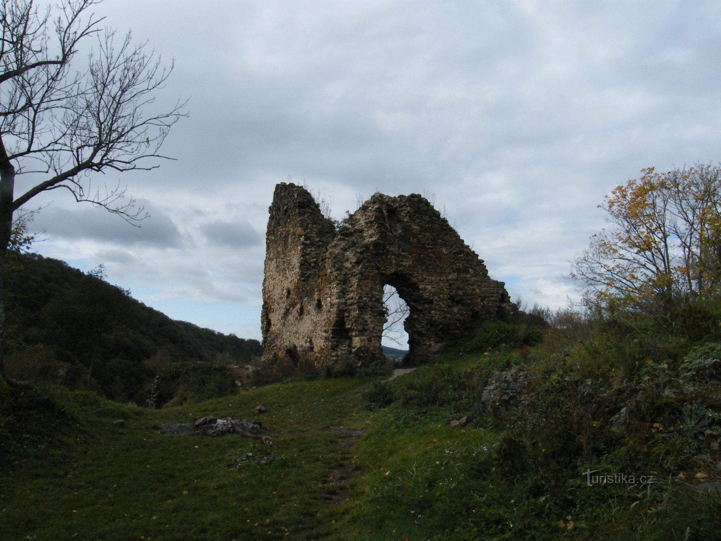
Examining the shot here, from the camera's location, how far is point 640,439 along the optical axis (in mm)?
3531

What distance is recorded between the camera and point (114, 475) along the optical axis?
19.4 feet

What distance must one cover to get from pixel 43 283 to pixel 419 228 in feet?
92.1

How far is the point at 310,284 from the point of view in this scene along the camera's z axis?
16.6 metres

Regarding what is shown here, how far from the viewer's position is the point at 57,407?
7.14 metres

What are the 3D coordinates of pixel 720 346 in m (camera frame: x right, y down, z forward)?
(3.38, 0.71, 4.11)

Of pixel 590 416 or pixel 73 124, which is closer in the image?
pixel 590 416

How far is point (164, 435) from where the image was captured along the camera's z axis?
793 centimetres

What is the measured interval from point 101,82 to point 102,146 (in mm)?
1191

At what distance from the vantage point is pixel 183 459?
22.2 feet

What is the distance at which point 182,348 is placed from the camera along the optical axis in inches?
1449

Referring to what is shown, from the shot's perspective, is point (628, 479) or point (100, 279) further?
point (100, 279)

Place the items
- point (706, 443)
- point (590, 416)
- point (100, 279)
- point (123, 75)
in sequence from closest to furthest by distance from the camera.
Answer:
point (706, 443) → point (590, 416) → point (123, 75) → point (100, 279)

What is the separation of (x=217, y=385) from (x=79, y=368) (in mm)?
12596

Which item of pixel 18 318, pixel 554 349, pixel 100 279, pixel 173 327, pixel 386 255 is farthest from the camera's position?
pixel 173 327

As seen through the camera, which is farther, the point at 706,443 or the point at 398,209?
the point at 398,209

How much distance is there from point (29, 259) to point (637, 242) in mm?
25288

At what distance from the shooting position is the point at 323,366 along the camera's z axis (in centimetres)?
1423

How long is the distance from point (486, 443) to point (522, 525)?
62.1 inches

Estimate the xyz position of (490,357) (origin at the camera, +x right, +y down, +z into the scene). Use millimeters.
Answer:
(2729, 1823, 9172)

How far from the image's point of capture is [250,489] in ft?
18.2

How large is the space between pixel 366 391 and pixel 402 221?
263 inches

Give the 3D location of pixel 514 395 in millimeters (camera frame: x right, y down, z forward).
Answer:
(2010, 1621, 5699)
